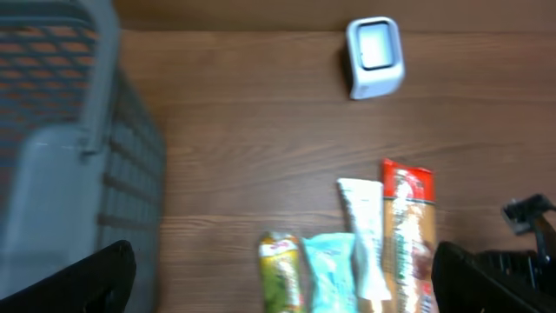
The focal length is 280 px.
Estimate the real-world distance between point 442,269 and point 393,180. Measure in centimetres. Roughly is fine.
~42 cm
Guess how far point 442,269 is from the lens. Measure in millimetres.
It's about 86 mm away.
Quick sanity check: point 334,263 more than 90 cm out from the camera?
no
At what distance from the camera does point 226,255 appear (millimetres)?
I'd say 459 mm.
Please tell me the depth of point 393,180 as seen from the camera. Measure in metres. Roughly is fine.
About 0.48 m from the camera.
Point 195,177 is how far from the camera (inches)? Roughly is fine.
That's 19 in.
